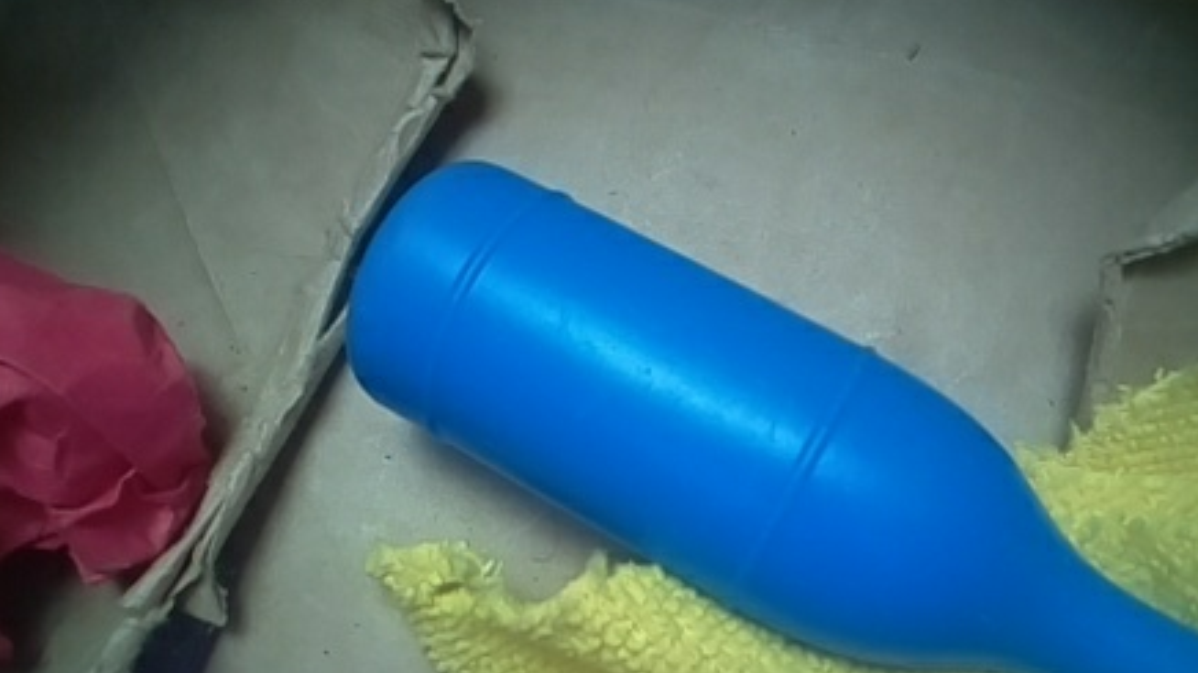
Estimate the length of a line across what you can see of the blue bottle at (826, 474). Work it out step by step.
Physical span ≈ 3.3 cm
Edges: (748, 613), (889, 365)
Span in pixels = √((889 − 748)² + (613 − 365)²) = 285 px
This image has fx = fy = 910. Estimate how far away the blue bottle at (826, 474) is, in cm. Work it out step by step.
Depth = focal length × physical span / span in pixels = 910 × 3.3 / 285 = 10.5 cm
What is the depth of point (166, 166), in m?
0.149
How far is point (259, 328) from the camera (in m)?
0.141
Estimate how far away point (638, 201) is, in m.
0.141
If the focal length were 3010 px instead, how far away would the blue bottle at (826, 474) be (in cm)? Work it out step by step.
Depth = focal length × physical span / span in pixels = 3010 × 3.3 / 285 = 34.9 cm
